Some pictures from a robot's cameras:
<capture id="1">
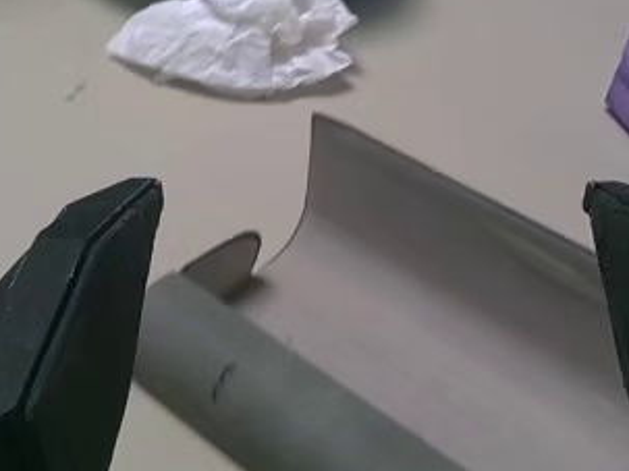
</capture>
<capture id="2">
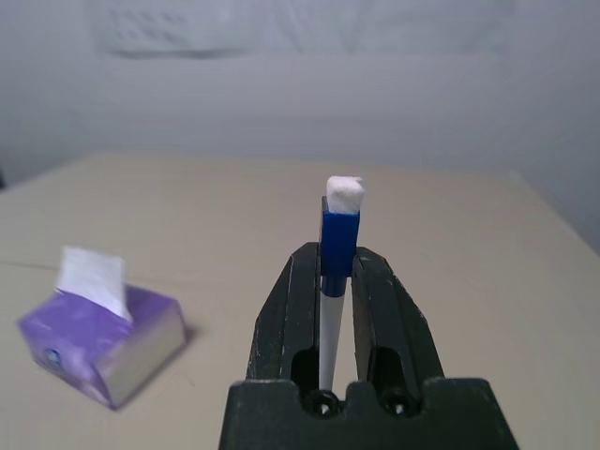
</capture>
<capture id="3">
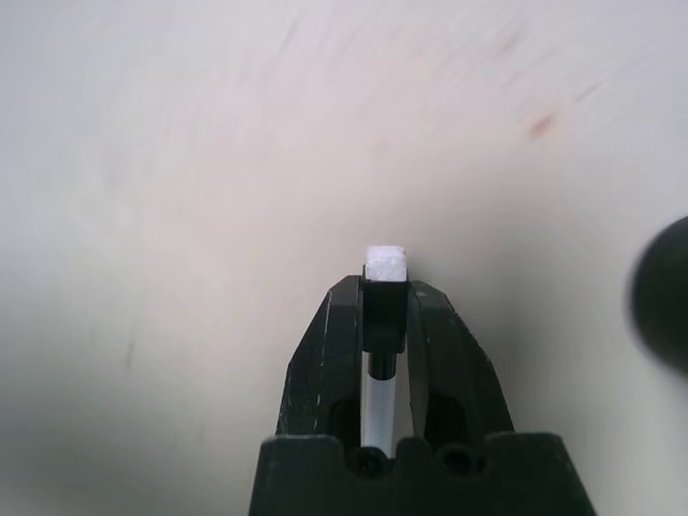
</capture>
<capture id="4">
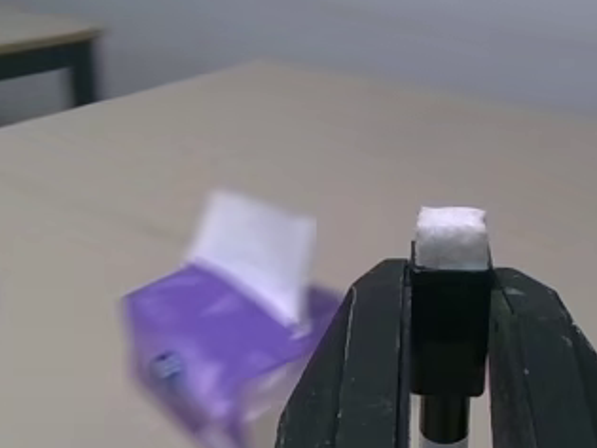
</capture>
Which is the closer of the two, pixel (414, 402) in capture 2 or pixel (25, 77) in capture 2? Pixel (414, 402) in capture 2.
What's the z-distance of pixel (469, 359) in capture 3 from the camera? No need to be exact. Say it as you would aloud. Four inches.
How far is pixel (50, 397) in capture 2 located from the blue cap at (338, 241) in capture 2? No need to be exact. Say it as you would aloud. Fourteen inches.
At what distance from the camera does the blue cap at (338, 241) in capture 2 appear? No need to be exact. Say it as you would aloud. Five inches.
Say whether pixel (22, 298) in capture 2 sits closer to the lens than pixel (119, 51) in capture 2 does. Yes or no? Yes.
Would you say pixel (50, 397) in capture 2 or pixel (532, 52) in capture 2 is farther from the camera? Pixel (532, 52) in capture 2.
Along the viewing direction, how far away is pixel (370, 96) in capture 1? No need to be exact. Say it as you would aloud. Fifteen inches.
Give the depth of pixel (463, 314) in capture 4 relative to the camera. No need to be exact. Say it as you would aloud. Five inches.
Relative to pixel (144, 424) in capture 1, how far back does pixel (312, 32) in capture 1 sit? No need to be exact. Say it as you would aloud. Six inches.
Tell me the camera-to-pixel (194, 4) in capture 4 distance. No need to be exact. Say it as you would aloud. Seventy-three inches.
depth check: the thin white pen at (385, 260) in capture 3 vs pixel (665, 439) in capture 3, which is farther Pixel (665, 439) in capture 3.
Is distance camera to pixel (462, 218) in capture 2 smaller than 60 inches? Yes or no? Yes.
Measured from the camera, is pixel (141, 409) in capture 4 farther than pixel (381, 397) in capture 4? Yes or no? Yes.
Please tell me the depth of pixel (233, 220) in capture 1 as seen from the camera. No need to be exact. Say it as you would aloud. Eleven inches.
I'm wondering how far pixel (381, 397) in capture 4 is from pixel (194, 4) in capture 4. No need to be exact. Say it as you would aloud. Seventy-four inches.
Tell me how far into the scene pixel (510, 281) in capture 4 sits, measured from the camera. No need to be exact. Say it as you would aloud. Four inches.
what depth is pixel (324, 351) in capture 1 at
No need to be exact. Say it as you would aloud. Ten inches.
